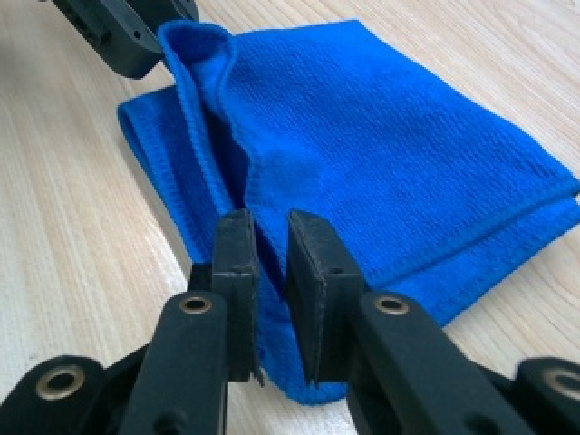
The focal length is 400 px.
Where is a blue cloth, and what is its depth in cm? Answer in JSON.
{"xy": [303, 122], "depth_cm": 17.6}
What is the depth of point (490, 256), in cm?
14.3
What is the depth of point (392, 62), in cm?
19.0
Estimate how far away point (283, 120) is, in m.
0.17
